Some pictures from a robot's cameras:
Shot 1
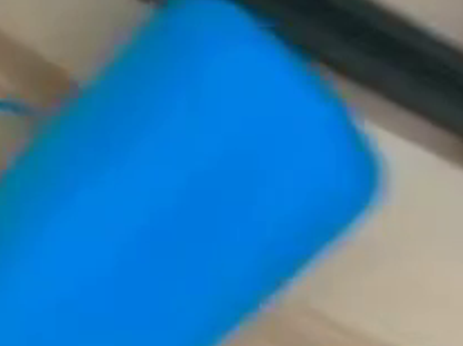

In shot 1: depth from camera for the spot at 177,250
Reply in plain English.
The distance between the lens and the spot at 177,250 is 175 mm.

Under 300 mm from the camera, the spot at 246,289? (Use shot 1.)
yes

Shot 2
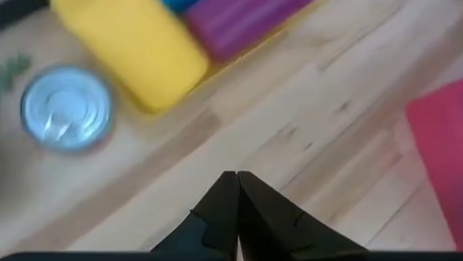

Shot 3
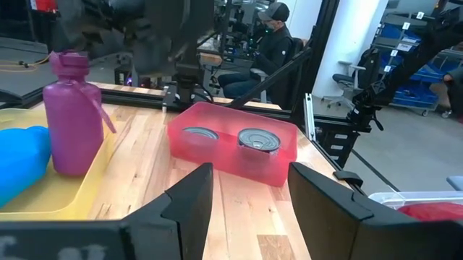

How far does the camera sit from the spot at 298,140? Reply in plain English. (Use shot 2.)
The picture puts the spot at 298,140 at a depth of 403 mm.

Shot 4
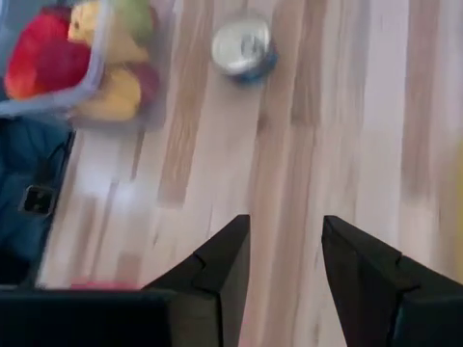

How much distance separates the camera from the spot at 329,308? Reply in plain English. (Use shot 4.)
From the lens, the spot at 329,308 is about 325 mm away.

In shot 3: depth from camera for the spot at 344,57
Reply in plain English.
The z-distance from the camera to the spot at 344,57 is 3669 mm.

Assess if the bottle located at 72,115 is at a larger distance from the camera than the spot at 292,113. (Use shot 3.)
no

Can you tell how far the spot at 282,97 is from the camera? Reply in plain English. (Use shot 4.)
Seen from the camera, the spot at 282,97 lies at a depth of 405 mm.

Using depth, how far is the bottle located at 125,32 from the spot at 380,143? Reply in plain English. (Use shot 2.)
distance from the bottle located at 125,32 to the spot at 380,143 is roughly 347 mm

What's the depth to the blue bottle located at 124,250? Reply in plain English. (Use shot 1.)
The camera is separated from the blue bottle located at 124,250 by 172 mm.

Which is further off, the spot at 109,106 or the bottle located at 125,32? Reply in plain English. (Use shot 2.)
As for the spot at 109,106 and the bottle located at 125,32, the farther away is the spot at 109,106.

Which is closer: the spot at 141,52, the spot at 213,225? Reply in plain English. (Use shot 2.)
Out of the spot at 141,52 and the spot at 213,225, closest to the camera is the spot at 213,225.

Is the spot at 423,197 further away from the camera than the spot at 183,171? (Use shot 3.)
no

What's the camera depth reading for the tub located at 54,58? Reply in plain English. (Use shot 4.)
The estimated depth of the tub located at 54,58 from the camera is 348 mm.

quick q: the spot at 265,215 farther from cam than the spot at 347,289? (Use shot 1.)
no

